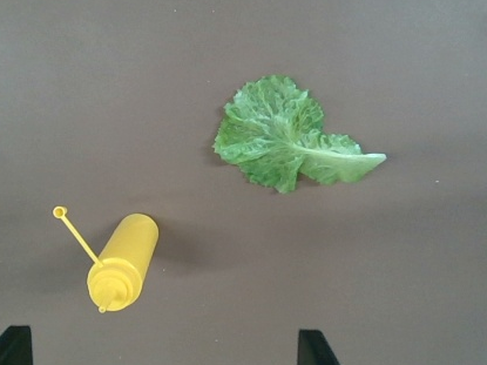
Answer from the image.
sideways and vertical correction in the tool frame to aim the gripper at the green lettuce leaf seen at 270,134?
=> Right: 0.090 metres, then up: 0.065 metres
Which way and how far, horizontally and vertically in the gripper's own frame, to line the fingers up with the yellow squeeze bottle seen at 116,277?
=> Left: 0.056 metres, then down: 0.051 metres
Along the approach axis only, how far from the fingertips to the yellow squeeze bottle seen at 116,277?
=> ~0.211 metres
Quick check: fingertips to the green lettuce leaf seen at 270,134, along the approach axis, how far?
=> ~0.329 metres
